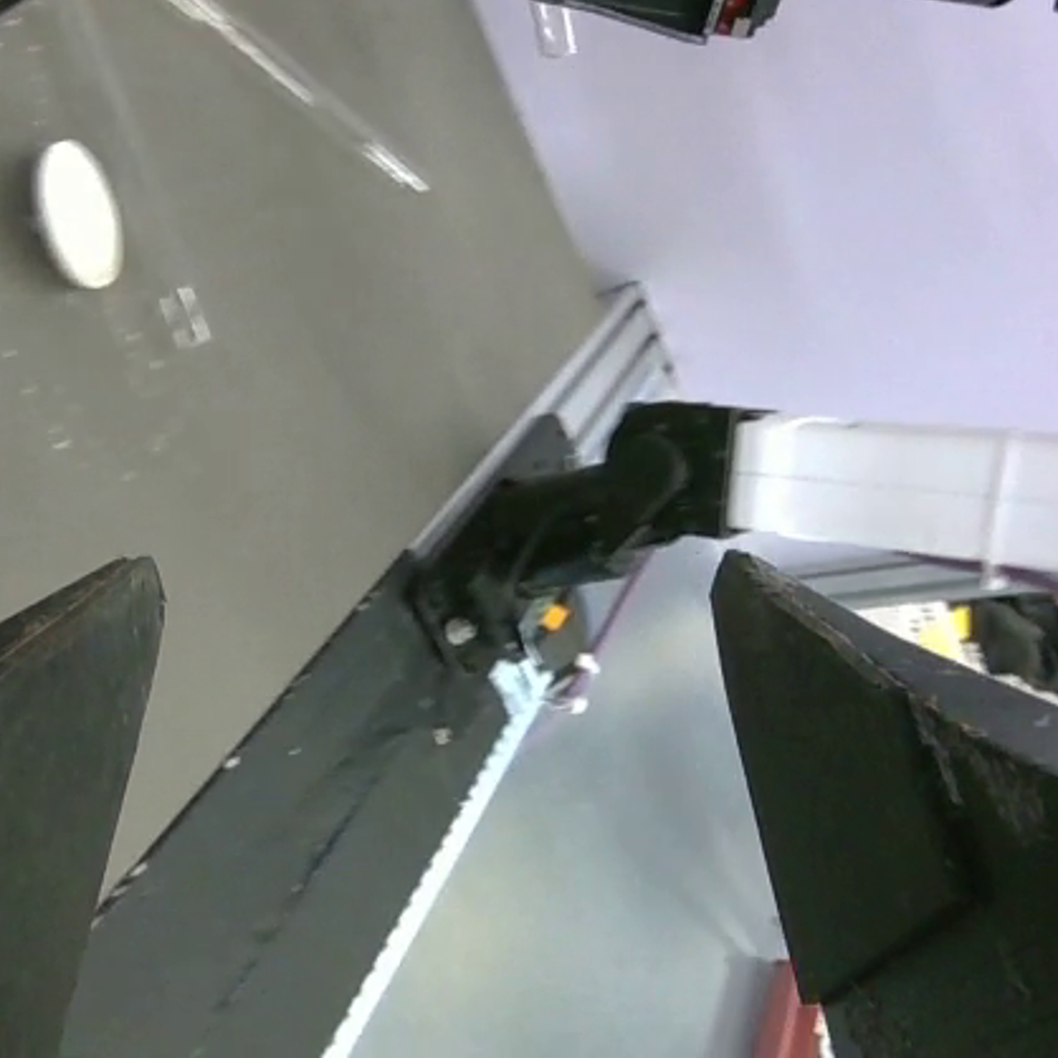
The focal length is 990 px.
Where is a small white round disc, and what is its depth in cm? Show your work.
Position in the image: (77, 211)
Opposite edges: (62, 143), (94, 286)
Apparent size = √((94 − 62)² + (286 − 143)²) = 147 px
Physical size ≈ 5.1 cm
Distance = focal length × physical size / apparent size = 990 × 5.1 / 147 = 34.3 cm
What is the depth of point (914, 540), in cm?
41.5
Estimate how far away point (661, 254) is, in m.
0.777
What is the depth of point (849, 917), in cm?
9.9
